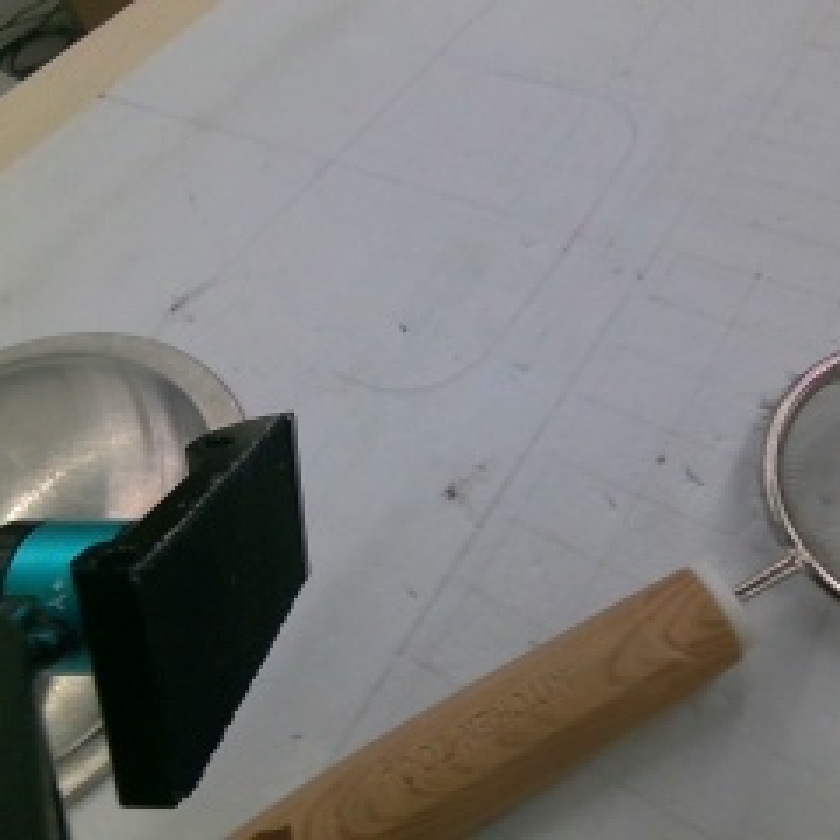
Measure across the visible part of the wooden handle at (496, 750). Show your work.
Actual size: about 2.2 cm
Edge pixels: (461, 689), (523, 795)
Size in the image = sqrt((523 - 461)^2 + (795 - 689)^2) = 123 px
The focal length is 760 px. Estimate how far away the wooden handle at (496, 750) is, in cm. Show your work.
Distance = focal length * actual size / size in the image = 760 * 2.2 / 123 = 13.6 cm
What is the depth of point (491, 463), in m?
0.20
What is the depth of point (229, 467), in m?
0.08
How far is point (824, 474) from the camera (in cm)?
18.3
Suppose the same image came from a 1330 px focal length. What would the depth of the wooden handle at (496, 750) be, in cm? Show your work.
Distance = focal length * actual size / size in the image = 1330 * 2.2 / 123 = 23.8 cm
